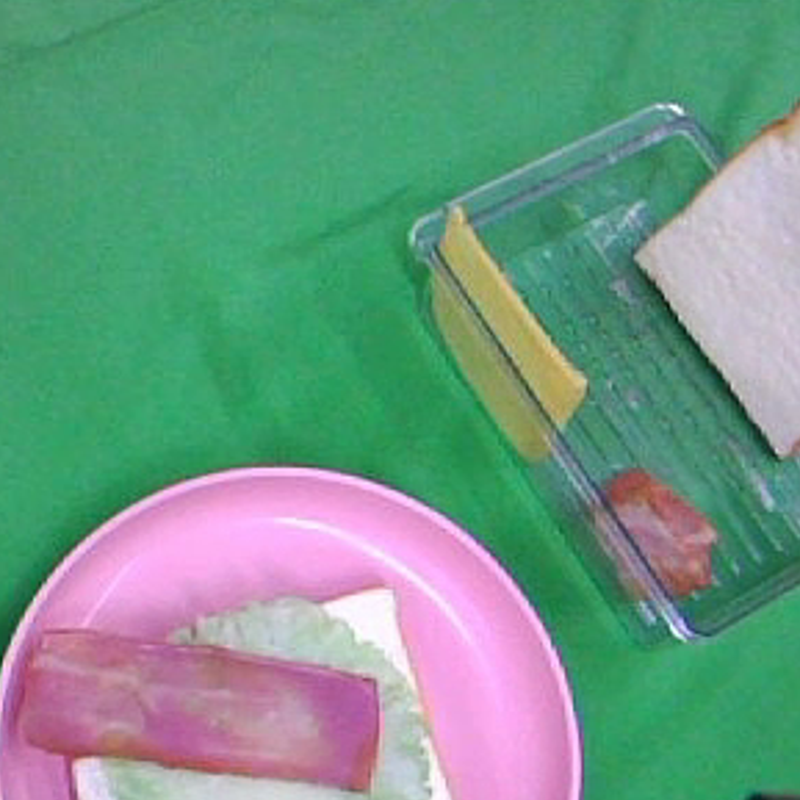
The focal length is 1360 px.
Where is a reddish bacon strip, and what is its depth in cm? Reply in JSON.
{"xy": [103, 696], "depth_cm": 47.6}
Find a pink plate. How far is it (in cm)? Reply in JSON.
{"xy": [214, 543], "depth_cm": 51.5}
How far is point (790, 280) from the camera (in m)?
0.521
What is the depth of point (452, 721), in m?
0.512
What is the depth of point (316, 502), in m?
0.514
